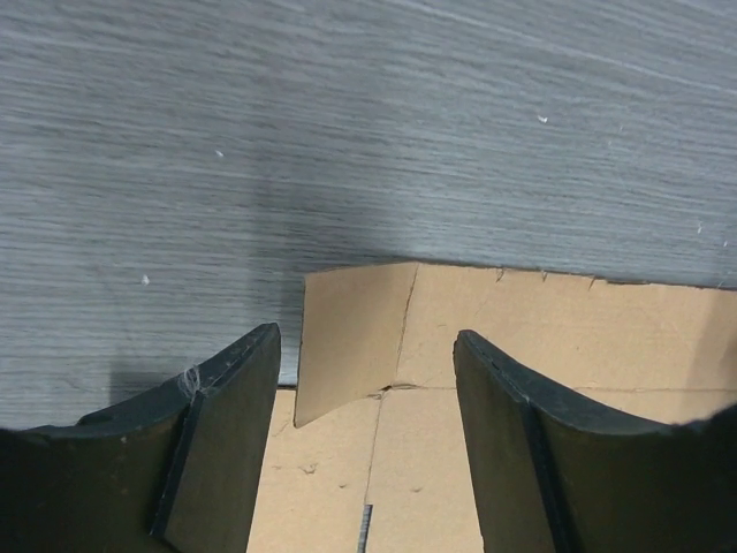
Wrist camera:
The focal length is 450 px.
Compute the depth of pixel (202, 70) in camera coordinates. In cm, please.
around 15.4 centimeters
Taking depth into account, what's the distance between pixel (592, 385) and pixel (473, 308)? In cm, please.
around 8.6 centimeters
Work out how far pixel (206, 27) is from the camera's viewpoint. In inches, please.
around 6.0 inches
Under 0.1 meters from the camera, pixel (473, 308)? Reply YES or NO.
NO
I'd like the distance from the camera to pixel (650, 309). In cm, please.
around 23.1 centimeters
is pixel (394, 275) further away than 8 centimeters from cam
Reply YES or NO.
YES
